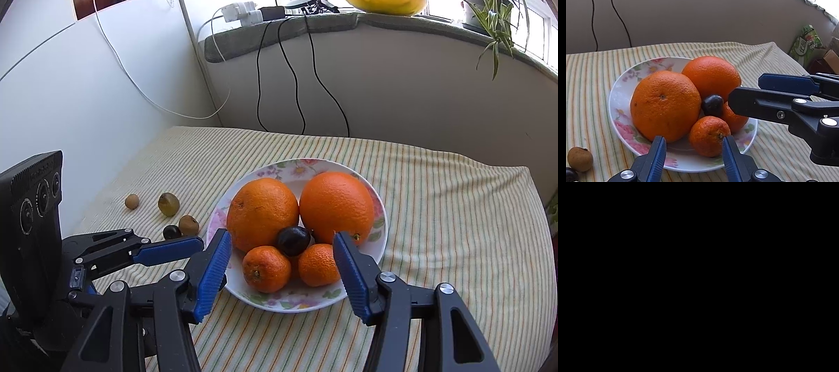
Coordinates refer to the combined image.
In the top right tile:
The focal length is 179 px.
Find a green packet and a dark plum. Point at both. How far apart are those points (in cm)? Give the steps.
Green packet: at (806, 44), depth ≈ 70.7 cm
Dark plum: at (712, 104), depth ≈ 18.0 cm
Offset across the image ≈ 57.8 cm
Depth offset = 70.7 − 18.0 = 52.7 cm
Distance = √(offset across the image² + depth offset²) = √(57.8² + 52.7²) = 78.2 cm
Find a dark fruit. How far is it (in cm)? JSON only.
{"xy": [566, 177], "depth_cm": 12.0}
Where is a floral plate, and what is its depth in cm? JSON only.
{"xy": [618, 101], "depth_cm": 19.1}
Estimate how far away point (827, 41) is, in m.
0.91
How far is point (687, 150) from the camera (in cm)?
18.0
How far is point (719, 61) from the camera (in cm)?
21.2
